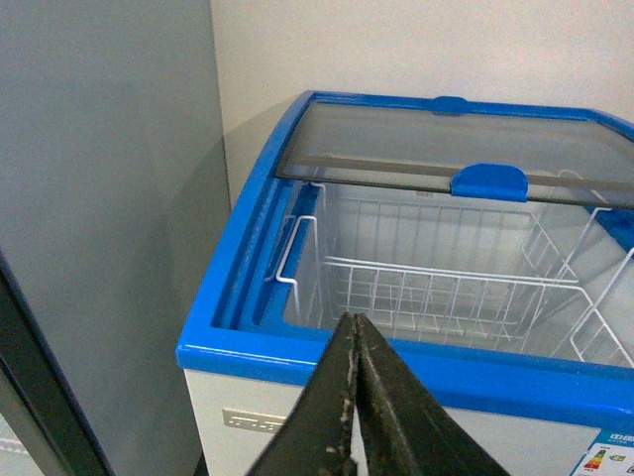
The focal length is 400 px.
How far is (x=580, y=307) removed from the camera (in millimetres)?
563

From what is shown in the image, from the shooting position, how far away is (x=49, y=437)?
16.44 inches

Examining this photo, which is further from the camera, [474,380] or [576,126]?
[576,126]

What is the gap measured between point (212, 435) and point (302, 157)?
1.072 feet

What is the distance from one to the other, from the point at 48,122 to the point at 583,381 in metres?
0.495

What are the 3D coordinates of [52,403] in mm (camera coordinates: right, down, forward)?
(-277, 166, 409)

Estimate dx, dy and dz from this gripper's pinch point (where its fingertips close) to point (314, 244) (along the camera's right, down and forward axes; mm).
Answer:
(-12, -21, 427)

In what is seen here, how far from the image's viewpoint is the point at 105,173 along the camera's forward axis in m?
0.457

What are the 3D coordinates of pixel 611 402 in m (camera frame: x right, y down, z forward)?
(0.197, 0.106, 0.262)

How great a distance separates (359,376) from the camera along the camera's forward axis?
8.3 centimetres

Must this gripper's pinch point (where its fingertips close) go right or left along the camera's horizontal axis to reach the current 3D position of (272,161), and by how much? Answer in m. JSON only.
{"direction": "left", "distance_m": 0.062}

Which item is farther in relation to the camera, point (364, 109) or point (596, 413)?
point (364, 109)

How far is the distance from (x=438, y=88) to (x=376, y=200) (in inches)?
9.33

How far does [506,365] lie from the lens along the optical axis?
11.26 inches

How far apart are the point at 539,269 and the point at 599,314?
0.190 metres

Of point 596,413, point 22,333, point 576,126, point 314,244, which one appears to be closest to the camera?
point 596,413

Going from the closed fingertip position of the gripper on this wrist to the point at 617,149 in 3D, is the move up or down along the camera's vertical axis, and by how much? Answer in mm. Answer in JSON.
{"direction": "up", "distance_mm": 158}

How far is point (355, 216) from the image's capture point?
826mm

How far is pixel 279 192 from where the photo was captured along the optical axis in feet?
1.511

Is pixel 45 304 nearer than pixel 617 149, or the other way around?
pixel 45 304

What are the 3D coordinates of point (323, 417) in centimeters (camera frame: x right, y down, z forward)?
(0.1, 2.9, 6.5)

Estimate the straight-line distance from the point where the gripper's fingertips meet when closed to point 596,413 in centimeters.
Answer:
25.6

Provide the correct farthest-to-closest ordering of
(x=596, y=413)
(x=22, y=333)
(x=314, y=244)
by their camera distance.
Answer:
(x=314, y=244)
(x=22, y=333)
(x=596, y=413)

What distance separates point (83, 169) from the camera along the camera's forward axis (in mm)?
421

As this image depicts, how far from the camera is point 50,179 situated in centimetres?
37.7

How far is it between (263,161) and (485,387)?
1.114 feet

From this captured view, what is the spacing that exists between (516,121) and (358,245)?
381mm
